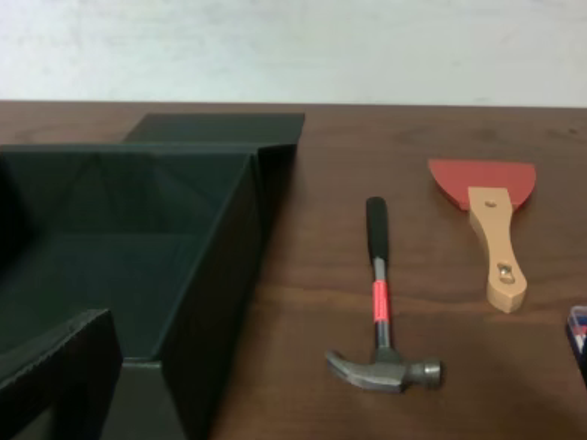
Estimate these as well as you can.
Input: In the camera's view, would moving the gripper a little to the right bring it sideways nearer to the beige handle?
Output: Yes.
Input: If the beige handle were reflected across the gripper in the camera view, which side of the gripper would it end up on, right or left?
Output: Left.
